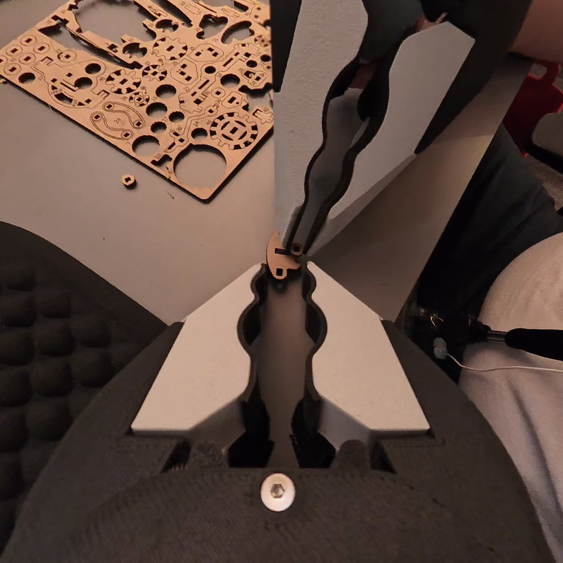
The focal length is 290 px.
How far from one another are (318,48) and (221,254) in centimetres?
9.9

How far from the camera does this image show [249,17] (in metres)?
0.224

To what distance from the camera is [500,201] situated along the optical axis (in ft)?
1.052

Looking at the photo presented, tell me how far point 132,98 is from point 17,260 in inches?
4.96

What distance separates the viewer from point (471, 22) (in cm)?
10.6

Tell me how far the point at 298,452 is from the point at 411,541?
0.308ft

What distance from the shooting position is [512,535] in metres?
0.046

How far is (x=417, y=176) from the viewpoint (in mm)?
185

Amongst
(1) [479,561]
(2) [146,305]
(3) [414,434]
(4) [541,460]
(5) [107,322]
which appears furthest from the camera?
(4) [541,460]

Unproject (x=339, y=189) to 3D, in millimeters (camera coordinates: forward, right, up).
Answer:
(135, 27, 42)

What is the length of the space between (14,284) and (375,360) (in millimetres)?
154

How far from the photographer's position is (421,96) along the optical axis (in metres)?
0.115

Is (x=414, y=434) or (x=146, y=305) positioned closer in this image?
(x=414, y=434)

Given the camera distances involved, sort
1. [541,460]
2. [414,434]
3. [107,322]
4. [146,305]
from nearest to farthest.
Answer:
[414,434], [107,322], [146,305], [541,460]

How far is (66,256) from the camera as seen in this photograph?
0.492 feet

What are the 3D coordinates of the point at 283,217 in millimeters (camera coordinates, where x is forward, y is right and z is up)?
(139, 1, 30)

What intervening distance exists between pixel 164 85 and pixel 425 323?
11.62 inches

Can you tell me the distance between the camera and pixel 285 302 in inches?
6.01

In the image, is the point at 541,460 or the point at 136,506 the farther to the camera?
the point at 541,460

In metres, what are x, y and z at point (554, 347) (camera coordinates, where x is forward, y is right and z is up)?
(0.176, 0.171, -0.042)

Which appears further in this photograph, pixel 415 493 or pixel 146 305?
pixel 146 305

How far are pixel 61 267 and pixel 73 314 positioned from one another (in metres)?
0.027

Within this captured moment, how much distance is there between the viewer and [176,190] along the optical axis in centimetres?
17.3
